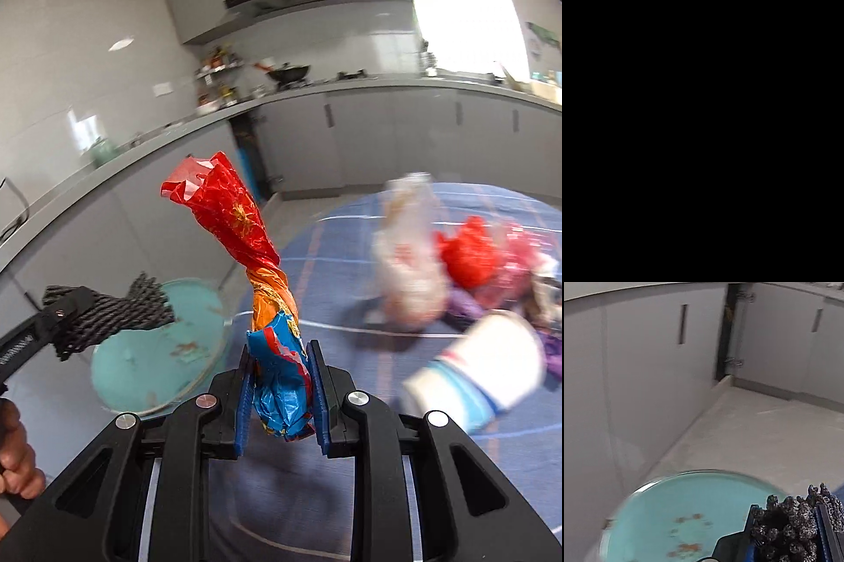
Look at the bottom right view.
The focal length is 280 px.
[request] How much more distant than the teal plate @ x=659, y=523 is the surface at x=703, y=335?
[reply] 849 millimetres
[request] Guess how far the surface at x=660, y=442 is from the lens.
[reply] 1107 millimetres
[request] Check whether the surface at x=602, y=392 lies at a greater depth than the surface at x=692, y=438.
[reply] no
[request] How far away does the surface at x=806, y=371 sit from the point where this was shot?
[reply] 1665 millimetres
